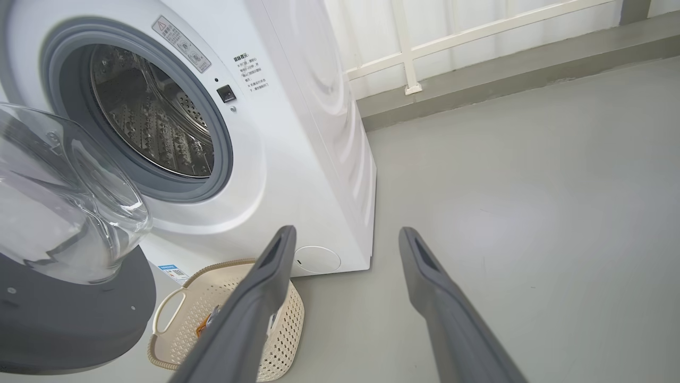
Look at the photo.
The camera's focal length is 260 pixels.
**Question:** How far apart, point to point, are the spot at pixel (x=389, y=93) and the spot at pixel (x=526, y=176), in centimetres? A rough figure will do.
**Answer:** 73 cm

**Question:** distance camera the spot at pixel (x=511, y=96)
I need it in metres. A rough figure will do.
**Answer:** 0.97 m

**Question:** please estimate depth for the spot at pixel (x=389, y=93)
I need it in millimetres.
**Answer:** 1203 mm

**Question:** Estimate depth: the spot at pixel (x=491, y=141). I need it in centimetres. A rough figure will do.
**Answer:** 81 cm

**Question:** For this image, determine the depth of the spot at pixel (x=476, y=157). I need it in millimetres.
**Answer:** 778 mm

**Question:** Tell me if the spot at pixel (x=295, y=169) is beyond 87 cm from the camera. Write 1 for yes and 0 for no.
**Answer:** 0

